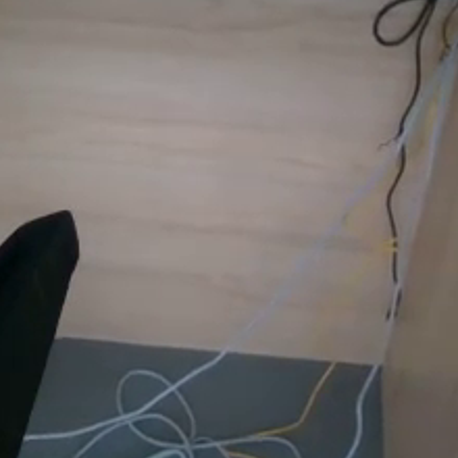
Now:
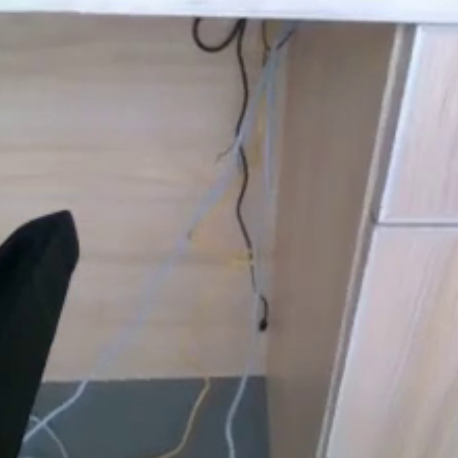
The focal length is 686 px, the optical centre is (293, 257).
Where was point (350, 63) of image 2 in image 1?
out of view
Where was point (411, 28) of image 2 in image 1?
out of view
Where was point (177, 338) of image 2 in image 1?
[305, 319]
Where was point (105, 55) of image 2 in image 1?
[289, 42]
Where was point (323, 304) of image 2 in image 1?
out of view
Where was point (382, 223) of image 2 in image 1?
out of view
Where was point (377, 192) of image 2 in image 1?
out of view
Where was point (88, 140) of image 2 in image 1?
[259, 121]
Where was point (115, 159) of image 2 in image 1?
[280, 141]
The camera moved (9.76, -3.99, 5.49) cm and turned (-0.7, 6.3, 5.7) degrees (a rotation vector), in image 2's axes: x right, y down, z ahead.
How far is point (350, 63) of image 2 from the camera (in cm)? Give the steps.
Match in image 1: out of view, so can't triangulate
Depth ~ 45.5 cm
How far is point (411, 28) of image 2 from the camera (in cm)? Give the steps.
Match in image 1: out of view, so can't triangulate
Depth ~ 33.6 cm
